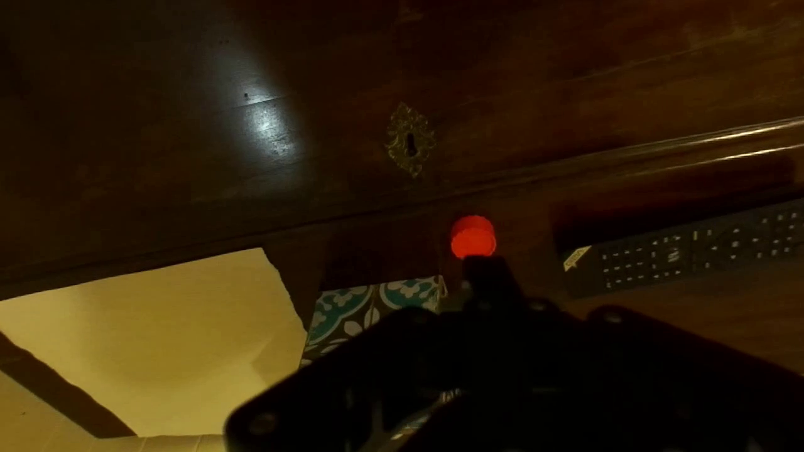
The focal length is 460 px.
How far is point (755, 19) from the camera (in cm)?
24.5
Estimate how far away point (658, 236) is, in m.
0.30
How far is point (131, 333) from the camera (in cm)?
46.0
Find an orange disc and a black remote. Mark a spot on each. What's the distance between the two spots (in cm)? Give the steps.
Orange disc: pixel (473, 237), depth ≈ 33.0 cm
Black remote: pixel (684, 248), depth ≈ 30.2 cm
Gap across the image ≈ 13.4 cm
Depth gap = 33.0 − 30.2 = 2.8 cm
Distance = √(gap across the image² + depth gap²) = √(13.4² + 2.8²) = 13.7 cm
